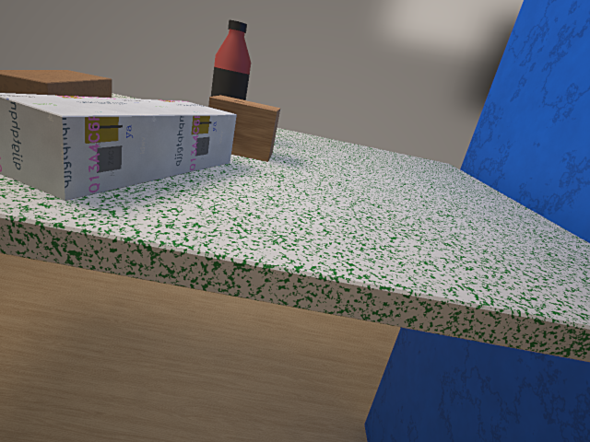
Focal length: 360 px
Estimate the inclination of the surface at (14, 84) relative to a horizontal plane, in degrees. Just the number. 90
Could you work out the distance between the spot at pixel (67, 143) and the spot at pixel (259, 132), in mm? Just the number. 283
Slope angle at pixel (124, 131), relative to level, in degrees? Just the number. 90
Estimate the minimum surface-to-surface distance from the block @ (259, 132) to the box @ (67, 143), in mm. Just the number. 32
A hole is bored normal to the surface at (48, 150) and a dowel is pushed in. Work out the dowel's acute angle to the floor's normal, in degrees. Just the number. 90
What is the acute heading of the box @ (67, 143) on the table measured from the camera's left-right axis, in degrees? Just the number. 67
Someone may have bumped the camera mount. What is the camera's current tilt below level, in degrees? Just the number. 21
